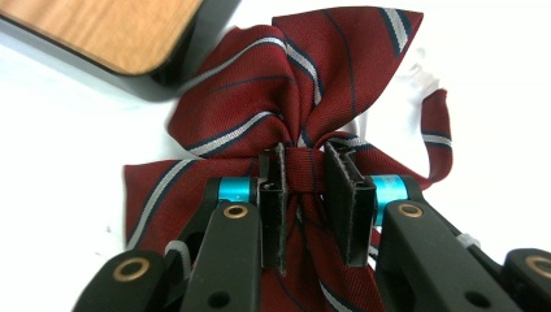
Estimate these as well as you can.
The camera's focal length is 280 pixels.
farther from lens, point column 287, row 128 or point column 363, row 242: Point column 287, row 128
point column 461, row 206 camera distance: 13.7 centimeters
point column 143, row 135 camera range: 14.4 centimeters
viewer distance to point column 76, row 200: 13.6 centimeters
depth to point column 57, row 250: 13.1 centimeters
